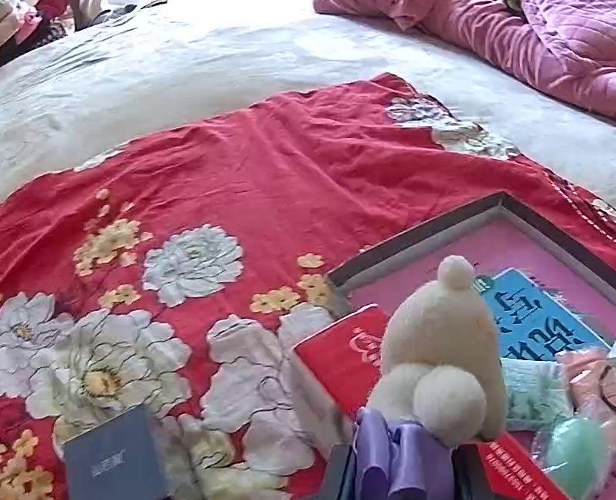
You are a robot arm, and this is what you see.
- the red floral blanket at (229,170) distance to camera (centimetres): 60
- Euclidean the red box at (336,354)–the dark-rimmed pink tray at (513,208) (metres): 0.30
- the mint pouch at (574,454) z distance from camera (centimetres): 25
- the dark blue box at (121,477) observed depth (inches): 10
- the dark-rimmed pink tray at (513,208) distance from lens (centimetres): 47
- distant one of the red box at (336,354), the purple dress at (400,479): red box
